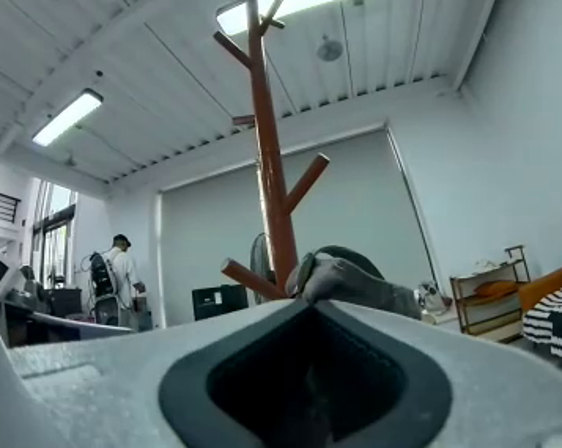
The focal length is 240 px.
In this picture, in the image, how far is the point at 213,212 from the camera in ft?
10.494

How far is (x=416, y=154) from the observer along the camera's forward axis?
2235mm

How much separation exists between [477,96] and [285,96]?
2213mm

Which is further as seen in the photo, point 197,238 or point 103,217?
point 103,217

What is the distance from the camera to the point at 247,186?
3088mm

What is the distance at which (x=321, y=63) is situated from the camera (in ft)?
6.389

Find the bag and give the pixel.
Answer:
(353,282)

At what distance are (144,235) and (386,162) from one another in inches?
137.08

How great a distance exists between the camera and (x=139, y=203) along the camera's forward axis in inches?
139.36

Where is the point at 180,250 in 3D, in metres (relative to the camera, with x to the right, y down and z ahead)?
(-1.405, 0.391, 3.310)

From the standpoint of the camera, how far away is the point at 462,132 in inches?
80.59

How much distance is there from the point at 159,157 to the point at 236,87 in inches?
70.17

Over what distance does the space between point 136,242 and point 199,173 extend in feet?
4.832

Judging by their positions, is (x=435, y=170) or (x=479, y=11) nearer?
(x=479, y=11)

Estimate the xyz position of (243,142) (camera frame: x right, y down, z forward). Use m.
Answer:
(-0.506, -1.042, 2.964)

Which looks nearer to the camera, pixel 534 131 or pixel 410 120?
pixel 534 131

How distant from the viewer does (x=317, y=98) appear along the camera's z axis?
8.029ft

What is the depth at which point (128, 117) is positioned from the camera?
233.6 cm
